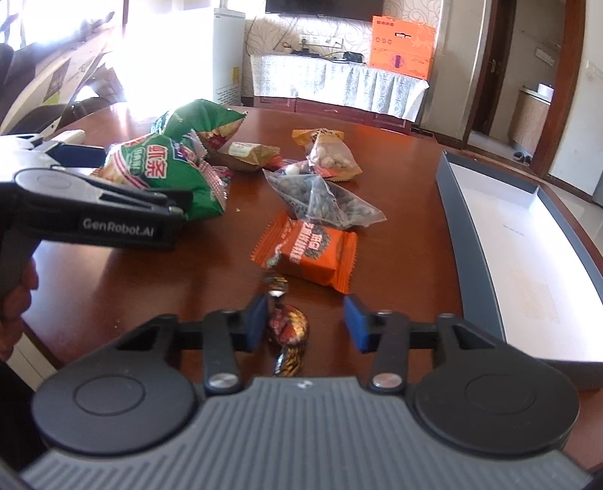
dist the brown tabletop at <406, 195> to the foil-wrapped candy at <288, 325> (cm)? ~23.6 centimeters.
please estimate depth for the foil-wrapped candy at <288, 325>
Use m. ~0.137 meters.
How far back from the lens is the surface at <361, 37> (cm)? ~182.0 centimeters.
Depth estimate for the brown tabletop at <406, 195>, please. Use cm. ~31.4 centimeters.
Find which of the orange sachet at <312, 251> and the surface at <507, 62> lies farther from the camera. The surface at <507, 62>.
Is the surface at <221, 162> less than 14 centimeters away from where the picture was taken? No.
